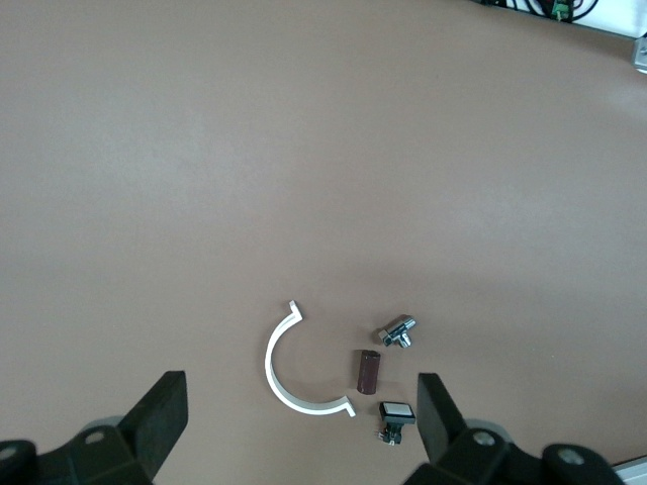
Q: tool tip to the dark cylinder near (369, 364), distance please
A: 0.450 m, roughly.
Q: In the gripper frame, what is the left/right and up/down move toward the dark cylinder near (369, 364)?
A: Move 0.074 m right and 0.153 m down.
